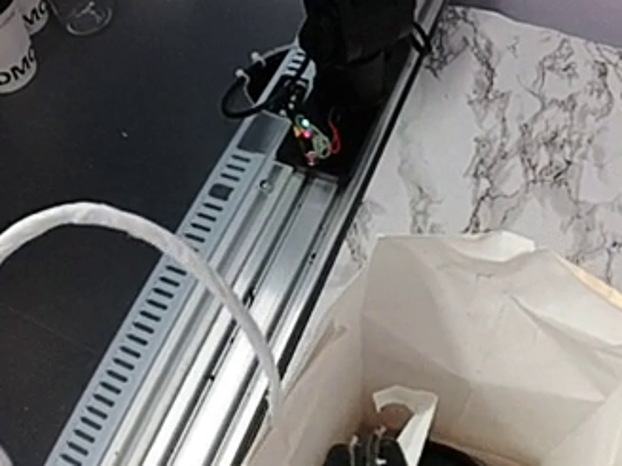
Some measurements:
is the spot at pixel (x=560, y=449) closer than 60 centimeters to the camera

yes

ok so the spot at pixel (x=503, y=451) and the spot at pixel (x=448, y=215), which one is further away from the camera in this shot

the spot at pixel (x=448, y=215)

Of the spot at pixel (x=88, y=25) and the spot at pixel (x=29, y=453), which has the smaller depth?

the spot at pixel (x=29, y=453)

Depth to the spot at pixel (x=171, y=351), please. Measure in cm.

48.6 centimeters

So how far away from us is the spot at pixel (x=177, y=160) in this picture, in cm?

58.6 centimeters

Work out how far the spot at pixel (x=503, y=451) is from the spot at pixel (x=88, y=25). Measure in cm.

62.0 centimeters

